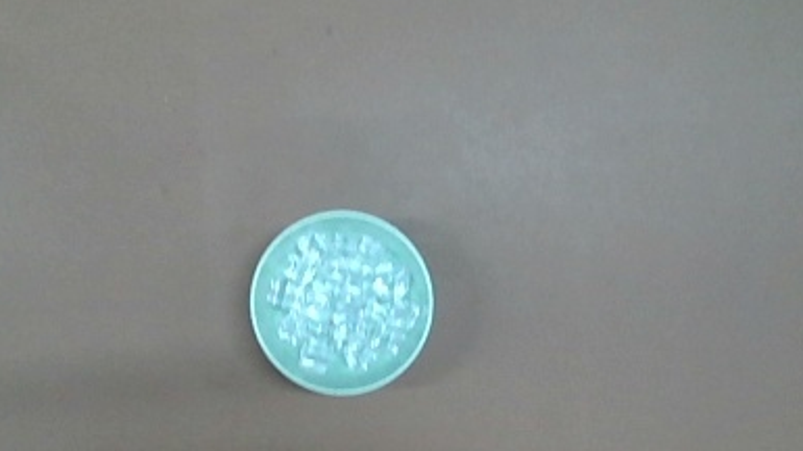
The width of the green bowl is 136 mm.
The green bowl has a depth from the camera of 620 mm.
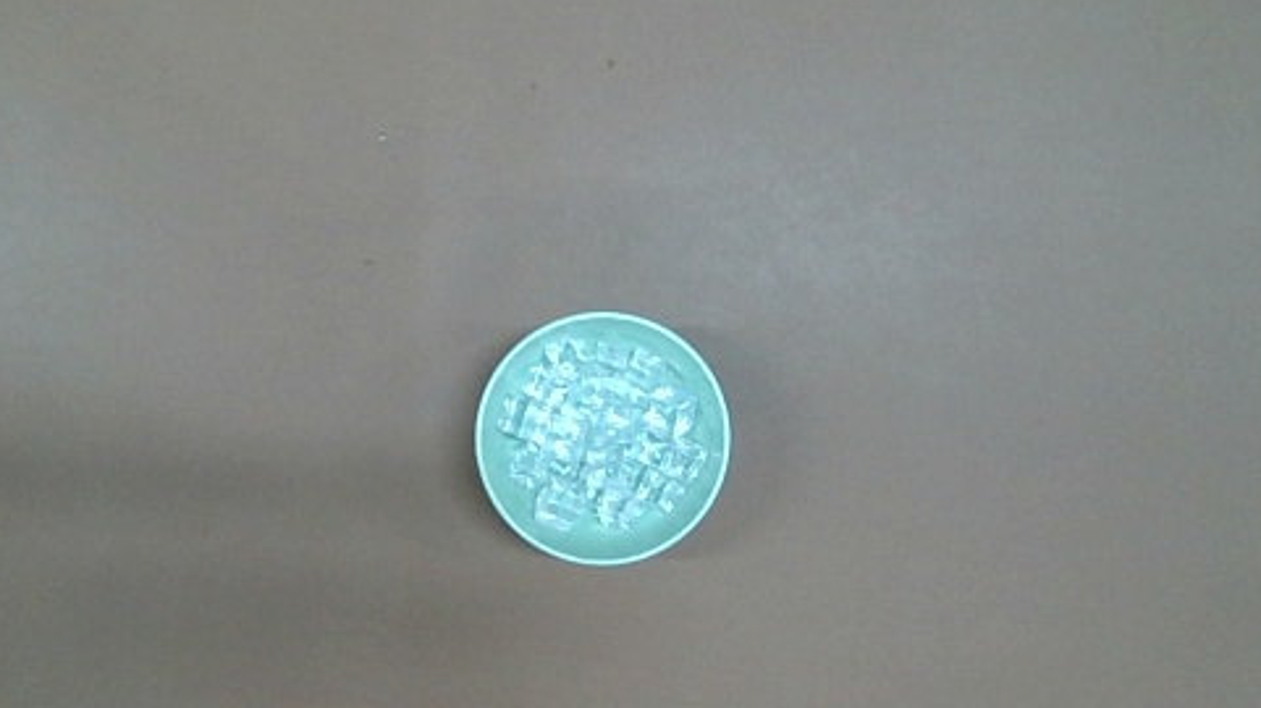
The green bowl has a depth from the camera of 563 mm.
